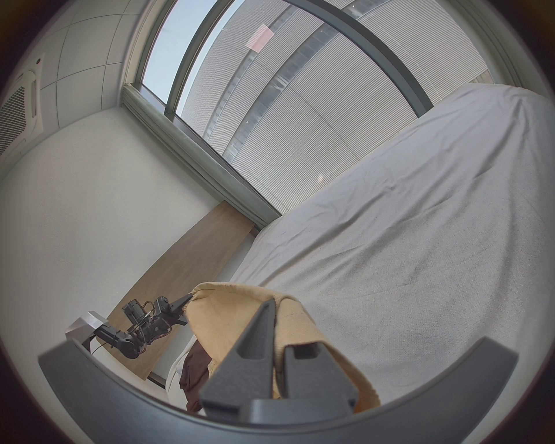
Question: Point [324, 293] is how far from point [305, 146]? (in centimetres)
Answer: 97.8 cm

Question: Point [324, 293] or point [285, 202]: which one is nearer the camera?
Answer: Point [324, 293]

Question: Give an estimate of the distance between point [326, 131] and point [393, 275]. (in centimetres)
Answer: 97.2 cm

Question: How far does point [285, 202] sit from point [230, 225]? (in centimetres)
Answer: 53.1 cm

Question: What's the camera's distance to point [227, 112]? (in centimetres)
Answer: 102.6 cm

